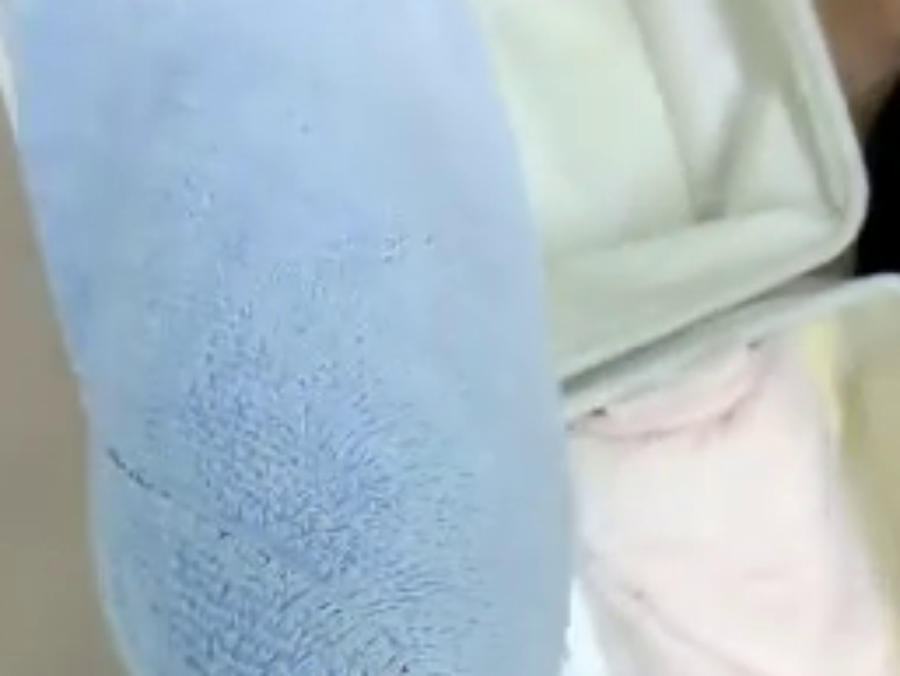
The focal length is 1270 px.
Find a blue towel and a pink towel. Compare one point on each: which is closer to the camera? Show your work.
Blue towel: at (260, 117), depth ≈ 13.5 cm
Pink towel: at (744, 618), depth ≈ 44.2 cm
Compare the depths: 13.5 < 44.2
Closer: blue towel
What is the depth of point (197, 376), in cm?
12.6
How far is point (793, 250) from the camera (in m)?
0.46
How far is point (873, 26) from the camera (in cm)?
59.7
